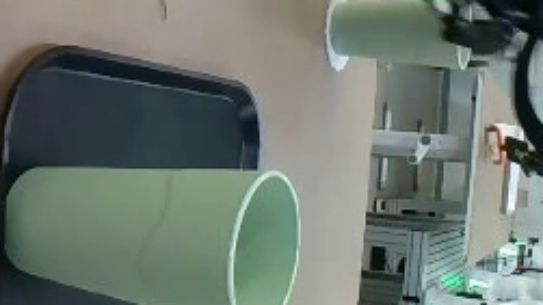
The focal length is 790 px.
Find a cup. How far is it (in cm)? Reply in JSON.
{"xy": [195, 245], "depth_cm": 37.3}
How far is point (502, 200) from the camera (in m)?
2.722
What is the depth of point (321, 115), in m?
0.921
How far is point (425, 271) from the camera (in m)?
2.438
